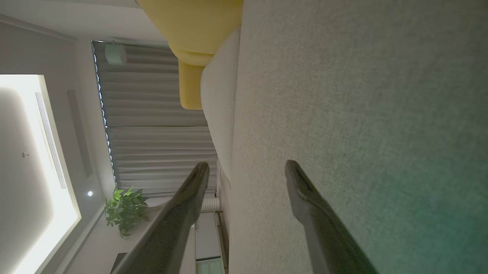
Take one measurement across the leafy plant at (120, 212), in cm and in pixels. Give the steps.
True size ~ 74.0 cm
Edges: (107, 224), (142, 194)
Apparent size = sqrt((142 - 107)**2 + (224 - 194)**2) = 46 px
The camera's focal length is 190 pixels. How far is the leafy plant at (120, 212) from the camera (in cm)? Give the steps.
Depth = focal length * true size / apparent size = 190 * 74.0 / 46 = 305.7 cm
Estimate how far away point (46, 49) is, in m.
2.313
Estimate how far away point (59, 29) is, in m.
2.218
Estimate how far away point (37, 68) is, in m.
2.197
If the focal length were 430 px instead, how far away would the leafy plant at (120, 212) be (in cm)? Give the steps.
Depth = focal length * true size / apparent size = 430 * 74.0 / 46 = 691.7 cm
